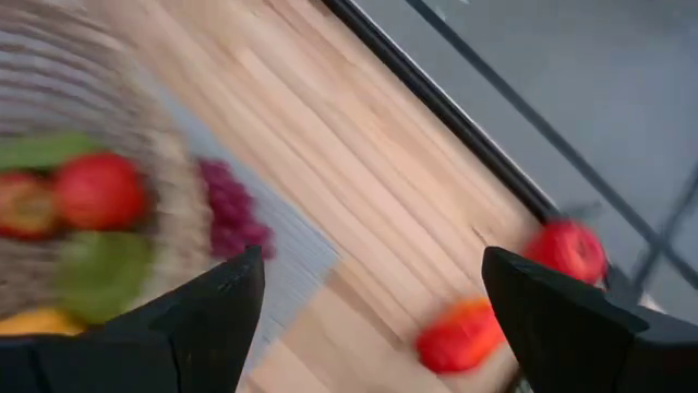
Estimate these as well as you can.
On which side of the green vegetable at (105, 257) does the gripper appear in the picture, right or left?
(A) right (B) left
(A) right
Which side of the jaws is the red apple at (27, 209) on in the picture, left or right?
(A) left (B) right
(A) left
